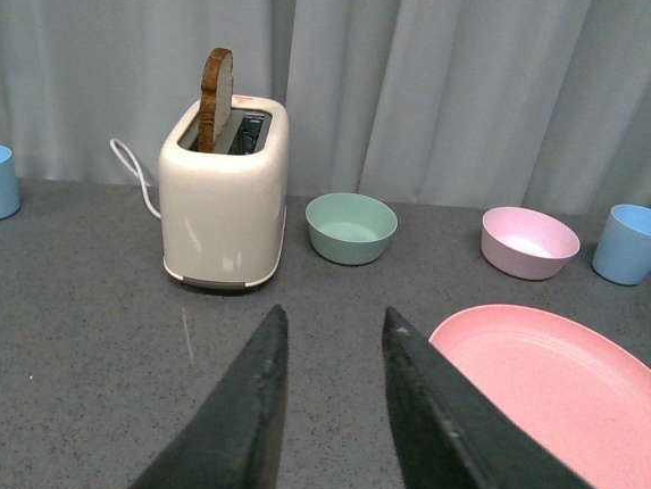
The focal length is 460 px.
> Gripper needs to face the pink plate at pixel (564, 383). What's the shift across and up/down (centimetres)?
right: 25.5 centimetres / down: 26.8 centimetres
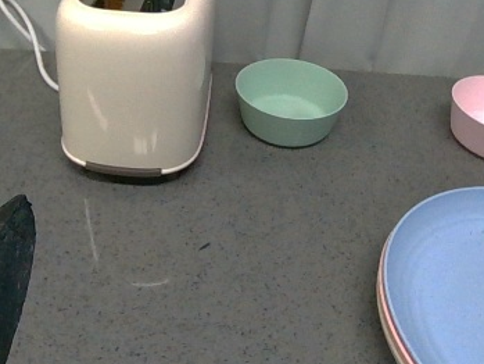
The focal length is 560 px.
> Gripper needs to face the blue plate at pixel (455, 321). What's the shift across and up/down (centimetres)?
right: 16.8 centimetres / down: 26.2 centimetres
